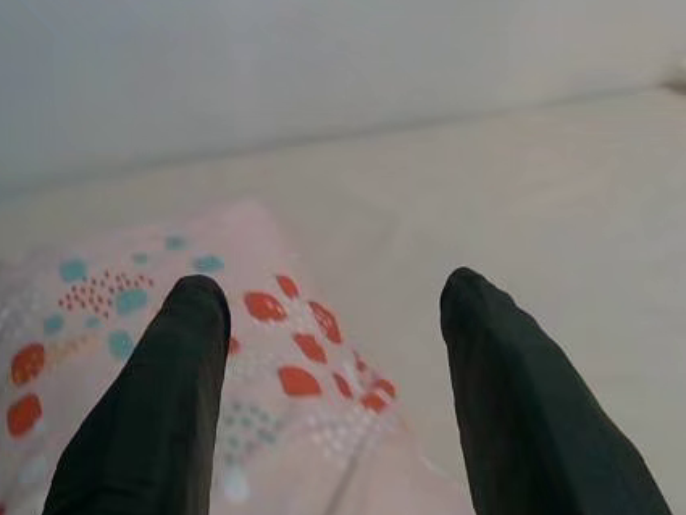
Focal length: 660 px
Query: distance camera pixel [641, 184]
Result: 0.983 m
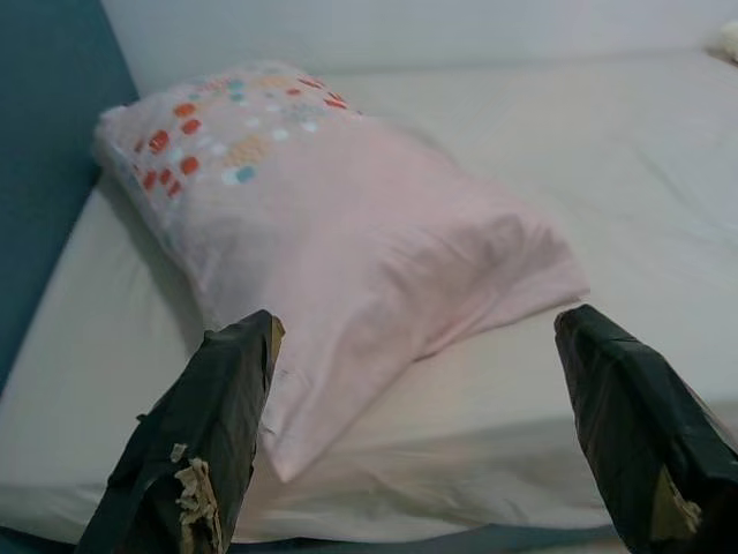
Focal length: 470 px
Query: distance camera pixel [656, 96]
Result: 0.925 m
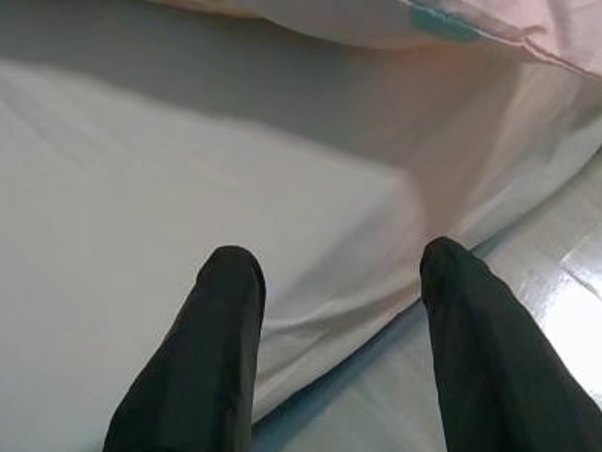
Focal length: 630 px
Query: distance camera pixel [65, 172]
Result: 0.355 m
